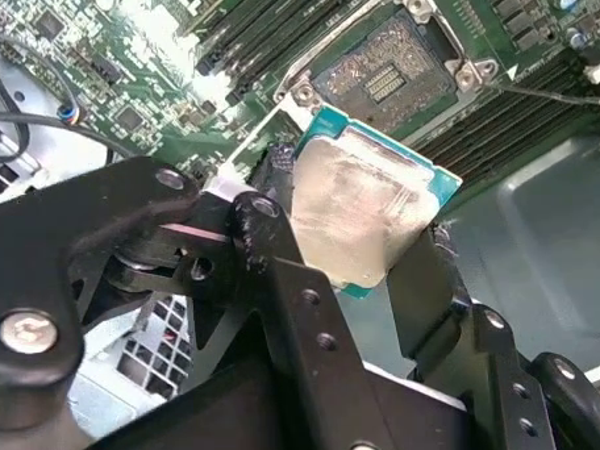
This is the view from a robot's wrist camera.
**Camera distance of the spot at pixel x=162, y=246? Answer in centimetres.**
10.2 cm

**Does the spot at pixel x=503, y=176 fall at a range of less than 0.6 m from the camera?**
Yes

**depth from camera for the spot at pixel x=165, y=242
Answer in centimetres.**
10.2 cm

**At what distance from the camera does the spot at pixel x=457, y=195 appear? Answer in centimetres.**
30.7 cm

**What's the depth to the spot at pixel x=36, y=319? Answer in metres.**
0.063 m

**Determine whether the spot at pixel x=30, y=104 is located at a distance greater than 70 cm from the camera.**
No

